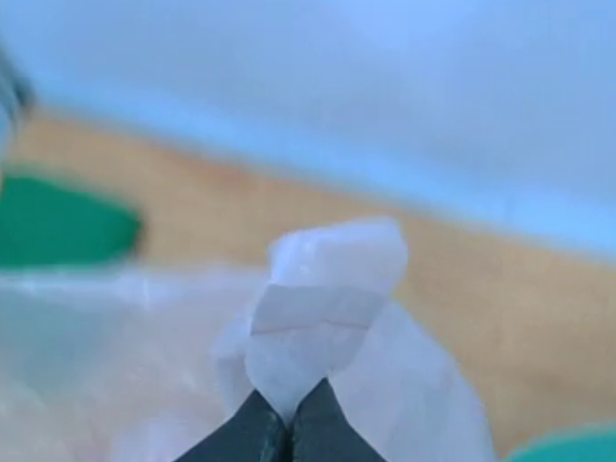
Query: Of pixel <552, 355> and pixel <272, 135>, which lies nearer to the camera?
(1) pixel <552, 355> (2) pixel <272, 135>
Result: (1) pixel <552, 355>
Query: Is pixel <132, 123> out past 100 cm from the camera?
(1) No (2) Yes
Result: (1) No
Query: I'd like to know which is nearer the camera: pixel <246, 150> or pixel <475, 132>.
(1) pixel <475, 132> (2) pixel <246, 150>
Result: (1) pixel <475, 132>
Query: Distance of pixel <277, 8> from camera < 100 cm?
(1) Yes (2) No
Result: (1) Yes
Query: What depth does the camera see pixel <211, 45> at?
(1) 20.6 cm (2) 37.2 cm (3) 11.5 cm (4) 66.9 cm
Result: (4) 66.9 cm
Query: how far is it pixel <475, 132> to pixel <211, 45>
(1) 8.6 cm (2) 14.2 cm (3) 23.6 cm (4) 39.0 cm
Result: (3) 23.6 cm
